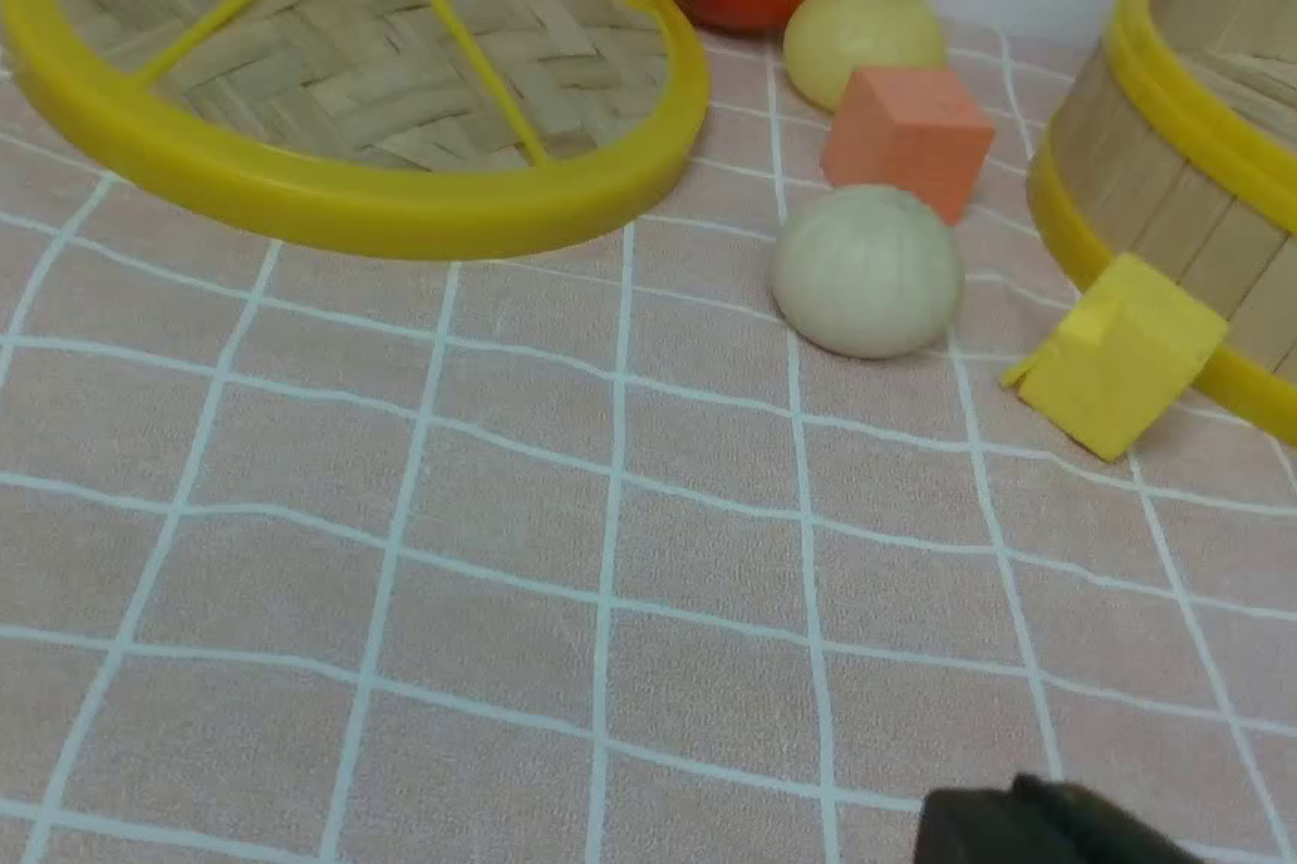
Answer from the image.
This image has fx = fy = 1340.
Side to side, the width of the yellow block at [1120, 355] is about 48 mm.
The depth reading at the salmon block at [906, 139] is 405 mm.
